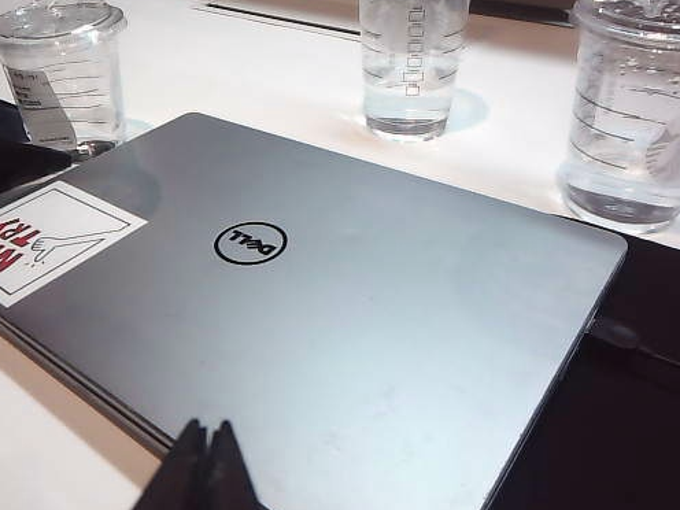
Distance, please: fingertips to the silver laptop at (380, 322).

0.195 m in a straight line.

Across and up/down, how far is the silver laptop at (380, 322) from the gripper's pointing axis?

You'd move 0.055 m to the right and 0.111 m down.

